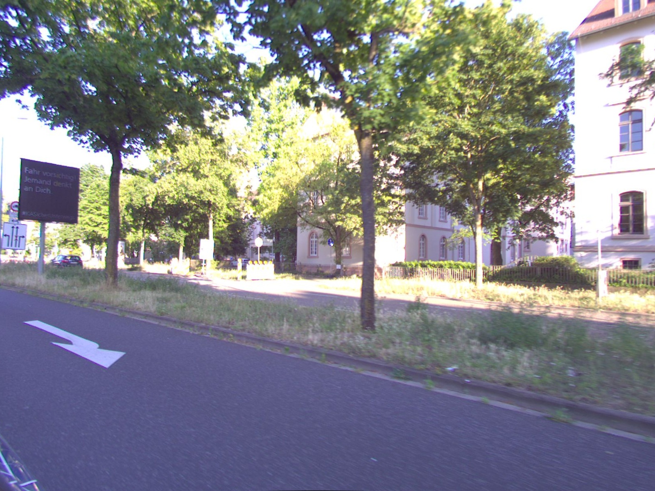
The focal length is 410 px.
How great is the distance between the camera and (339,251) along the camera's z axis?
31534 mm

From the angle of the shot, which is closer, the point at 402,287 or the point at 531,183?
the point at 531,183

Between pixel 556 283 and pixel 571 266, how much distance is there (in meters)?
1.05

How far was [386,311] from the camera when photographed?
1140 centimetres

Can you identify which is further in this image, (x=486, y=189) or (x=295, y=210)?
(x=295, y=210)

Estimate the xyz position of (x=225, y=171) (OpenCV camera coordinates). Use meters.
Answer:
(-9.10, -6.40, 36.24)

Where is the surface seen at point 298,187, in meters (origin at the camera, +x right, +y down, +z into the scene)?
(-1.97, -3.80, 27.46)

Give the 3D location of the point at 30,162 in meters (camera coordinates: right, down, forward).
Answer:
(-13.36, -3.65, 18.11)

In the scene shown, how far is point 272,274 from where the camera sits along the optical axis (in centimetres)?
2882

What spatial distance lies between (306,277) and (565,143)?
2021cm

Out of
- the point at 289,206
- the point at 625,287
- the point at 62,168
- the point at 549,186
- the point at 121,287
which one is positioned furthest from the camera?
the point at 289,206

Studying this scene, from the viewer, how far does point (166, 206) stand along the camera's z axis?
1607 inches

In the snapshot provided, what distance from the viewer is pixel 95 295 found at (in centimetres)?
1134

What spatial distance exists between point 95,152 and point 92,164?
216 feet

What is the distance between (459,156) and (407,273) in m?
10.7

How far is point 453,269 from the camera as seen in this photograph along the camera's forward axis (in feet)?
78.5

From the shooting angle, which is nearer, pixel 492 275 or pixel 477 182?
pixel 477 182

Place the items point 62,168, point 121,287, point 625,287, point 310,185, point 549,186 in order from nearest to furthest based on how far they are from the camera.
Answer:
1. point 121,287
2. point 549,186
3. point 625,287
4. point 62,168
5. point 310,185

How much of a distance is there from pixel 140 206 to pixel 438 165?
2980 cm

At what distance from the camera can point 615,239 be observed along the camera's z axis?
21.7 m

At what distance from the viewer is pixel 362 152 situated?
639 centimetres

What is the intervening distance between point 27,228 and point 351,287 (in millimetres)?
20812

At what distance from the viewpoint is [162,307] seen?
350 inches
